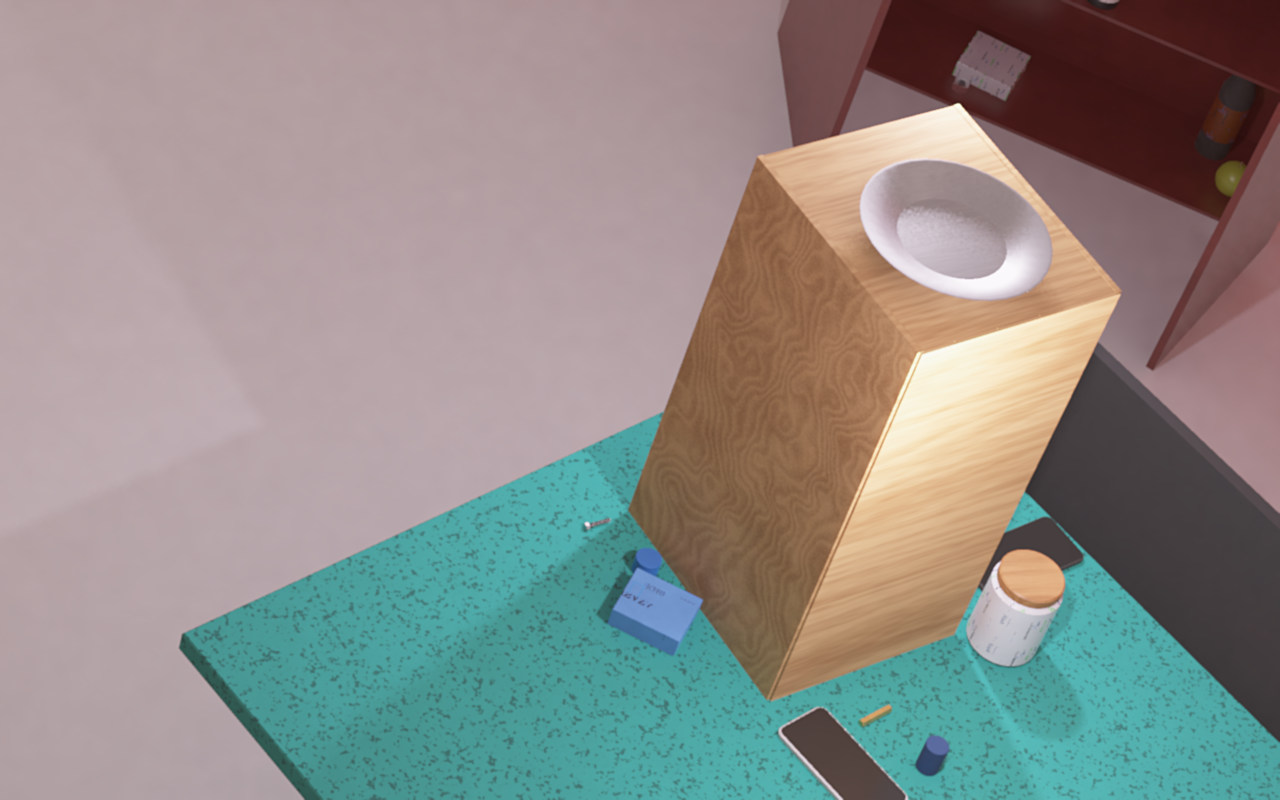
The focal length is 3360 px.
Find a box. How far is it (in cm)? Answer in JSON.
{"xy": [655, 612], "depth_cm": 388.2}
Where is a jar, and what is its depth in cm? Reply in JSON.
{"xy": [1016, 608], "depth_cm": 392.3}
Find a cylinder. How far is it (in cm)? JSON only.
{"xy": [932, 755], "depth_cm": 382.5}
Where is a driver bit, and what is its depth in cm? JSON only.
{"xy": [875, 715], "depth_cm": 388.3}
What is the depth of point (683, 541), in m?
3.934
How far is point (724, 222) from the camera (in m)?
5.399
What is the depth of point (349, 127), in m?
5.335
